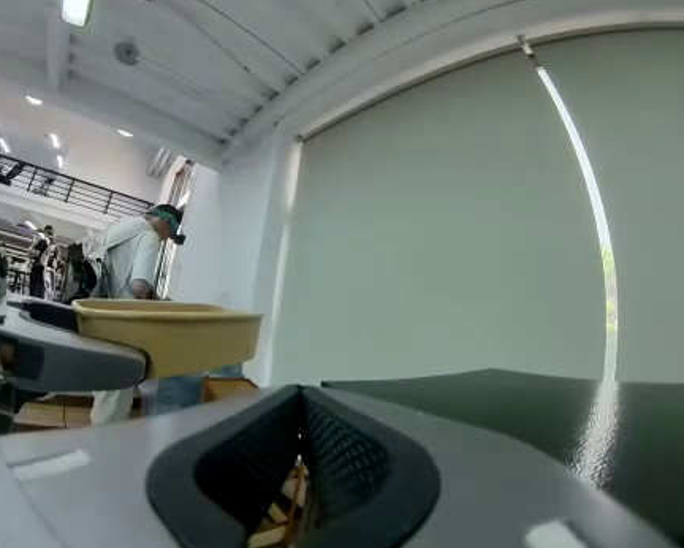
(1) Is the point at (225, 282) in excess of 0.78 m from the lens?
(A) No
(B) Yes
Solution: (B) Yes
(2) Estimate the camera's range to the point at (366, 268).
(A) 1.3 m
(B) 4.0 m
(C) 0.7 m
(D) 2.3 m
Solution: (A) 1.3 m
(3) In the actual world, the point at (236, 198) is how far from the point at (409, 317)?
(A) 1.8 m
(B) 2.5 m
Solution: (A) 1.8 m
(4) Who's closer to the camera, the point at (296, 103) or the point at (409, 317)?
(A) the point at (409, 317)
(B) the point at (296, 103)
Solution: (A) the point at (409, 317)
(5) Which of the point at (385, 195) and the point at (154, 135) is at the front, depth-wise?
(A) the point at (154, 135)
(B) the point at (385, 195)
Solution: (B) the point at (385, 195)
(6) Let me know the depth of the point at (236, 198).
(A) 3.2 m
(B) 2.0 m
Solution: (B) 2.0 m
